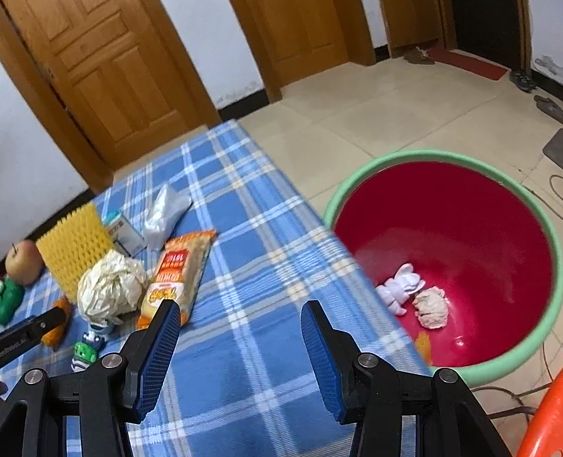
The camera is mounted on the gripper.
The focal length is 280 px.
For this image, determine the depth of pixel <162, 61>. Reply in plain English.
Measured from the camera, pixel <162, 61> is 1.46 meters away.
Where in the image can you see an orange snack wrapper?
<179, 272>
Between pixel <310, 185> and pixel <296, 28>, how far is it? Reply in plain English.
Going straight from pixel <296, 28> to pixel <310, 185> covers 1.40 meters.
